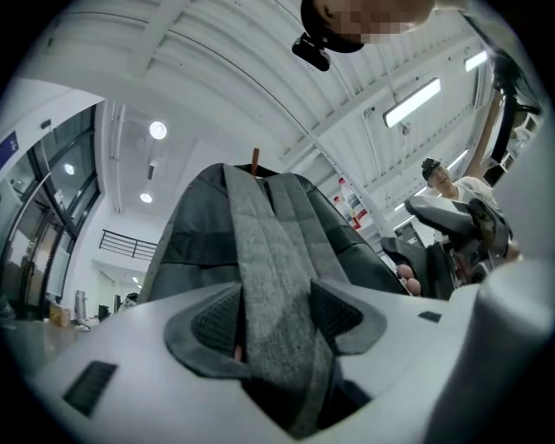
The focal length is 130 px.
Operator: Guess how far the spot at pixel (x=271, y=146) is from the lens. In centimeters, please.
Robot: 145.6 centimeters.
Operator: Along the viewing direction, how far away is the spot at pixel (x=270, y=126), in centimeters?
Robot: 125.1 centimeters.
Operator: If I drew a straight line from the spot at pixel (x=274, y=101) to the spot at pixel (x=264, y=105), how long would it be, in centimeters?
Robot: 10.5 centimeters.
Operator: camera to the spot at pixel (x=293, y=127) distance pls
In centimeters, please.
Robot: 130.1 centimeters.
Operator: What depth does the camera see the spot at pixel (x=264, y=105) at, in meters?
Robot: 1.050 meters.
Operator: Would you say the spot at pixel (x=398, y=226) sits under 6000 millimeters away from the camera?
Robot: Yes.
